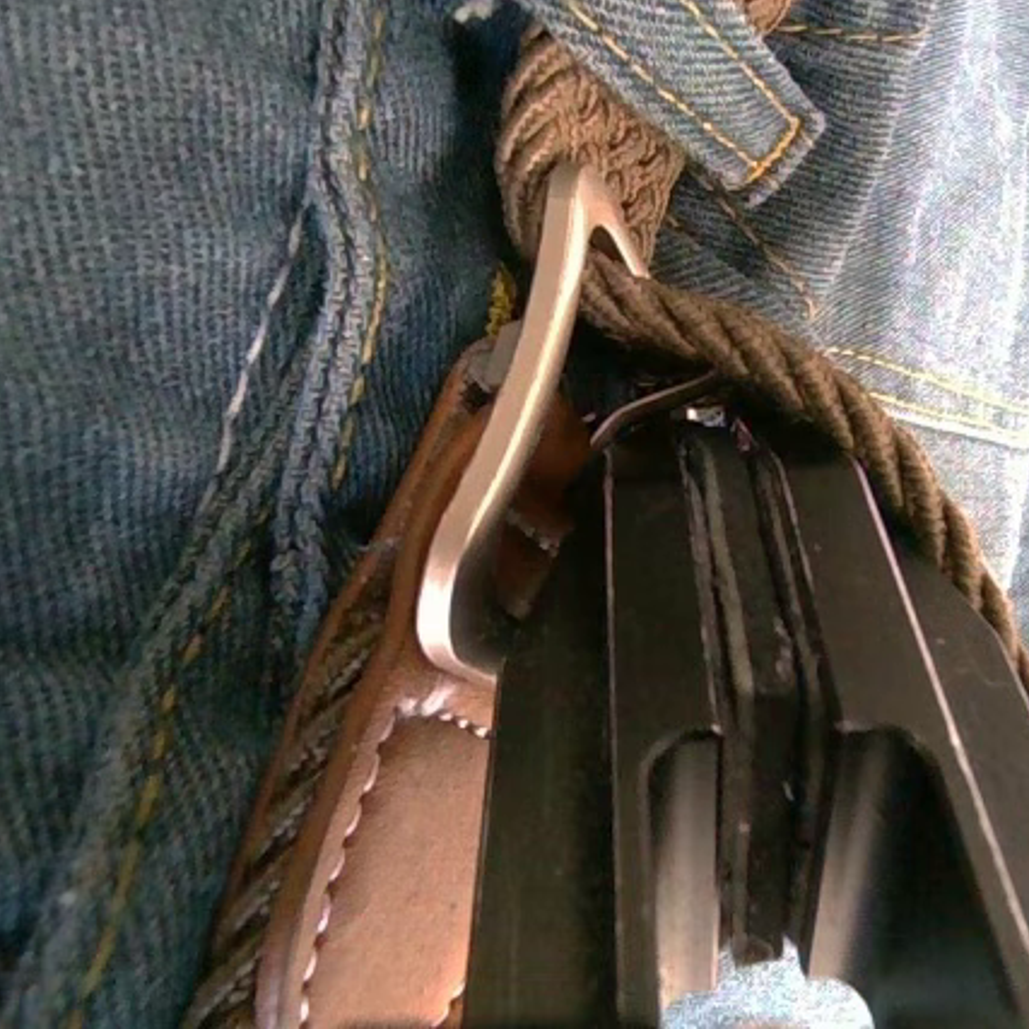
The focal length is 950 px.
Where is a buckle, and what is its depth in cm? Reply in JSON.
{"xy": [579, 208], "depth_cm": 8.5}
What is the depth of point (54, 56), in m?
0.064
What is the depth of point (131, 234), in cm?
6.9
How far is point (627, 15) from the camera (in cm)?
8.1
